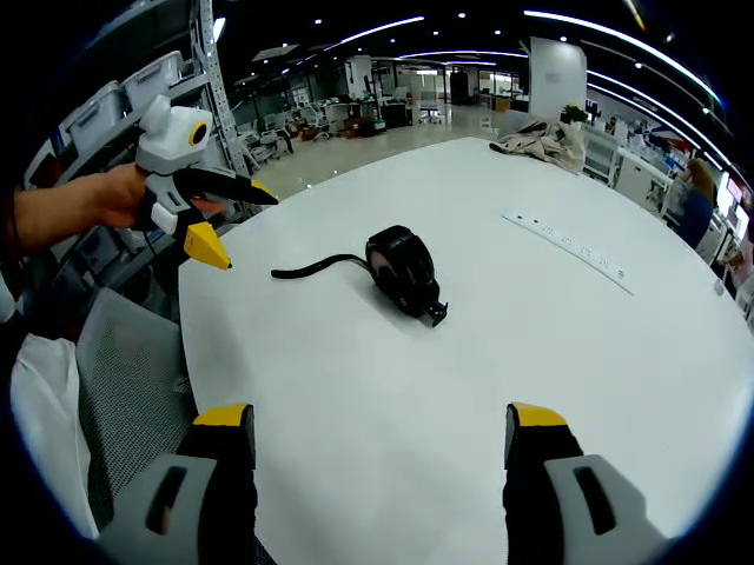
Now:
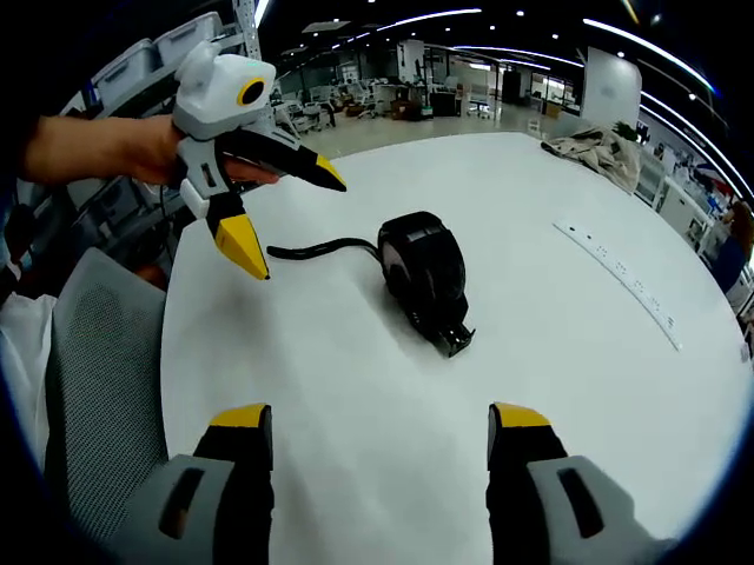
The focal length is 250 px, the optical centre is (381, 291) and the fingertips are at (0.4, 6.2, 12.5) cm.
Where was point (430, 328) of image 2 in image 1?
[415, 307]
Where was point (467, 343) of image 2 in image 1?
[444, 314]
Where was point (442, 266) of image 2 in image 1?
[416, 260]
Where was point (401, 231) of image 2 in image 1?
[384, 241]
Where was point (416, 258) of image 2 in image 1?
[397, 259]
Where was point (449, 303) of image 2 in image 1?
[425, 286]
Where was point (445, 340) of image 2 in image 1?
[428, 314]
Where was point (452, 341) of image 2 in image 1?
[432, 314]
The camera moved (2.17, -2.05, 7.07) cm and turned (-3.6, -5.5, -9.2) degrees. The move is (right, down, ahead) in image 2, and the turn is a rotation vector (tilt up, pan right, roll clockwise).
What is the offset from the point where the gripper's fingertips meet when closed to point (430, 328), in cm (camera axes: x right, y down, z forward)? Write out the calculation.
In image 1: (415, 307)
Lens distortion: small
With the camera's turn undone = (415, 307) rotated by (3.6, 5.5, 9.2) degrees = (438, 299)
Parallax in y = 299 - 328 = -29 px
Pixels from centre = 299 - 291 = 8 px
Depth = (focal length × move down - pixels from centre × move ahead) / parallax = (250 × (-2.05) - 8 × 7.07) / (-29) = (-512.5 - 56.56) / (-29) = -569.06 / (-29) = 19.6 cm
Right of the camera = (x - centre x) × depth / focal length = (430 - 381) × 19.6 / 250 = 3.8 cm
Down from the camera = (y - centre y) × depth / focal length = (328 - 291) × 19.6 / 250 = 2.9 cm
From the fingertips = (right, down, depth) - fingertips = (3.8, 2.9, 19.6) - (0.4, 6.2, 12.5) = (3.4, -3.3, 7.1) cm
If I closed now, would that point be between the fingertips? no
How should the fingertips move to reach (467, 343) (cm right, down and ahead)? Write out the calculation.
In image 1: (444, 314)
Lens distortion: too large to triangulate
Depth by eye ≈ 19.6 cm
Right of the camera ≈ 7.1 cm
Down from the camera ≈ 4.3 cm
From the fingertips = (right, down, depth) - fingertips = (7.1, 4.3, 19.6) - (0.4, 6.2, 12.5) = (6.7, -1.9, 7.1) cm
If I closed now, would that point be between the fingertips? no
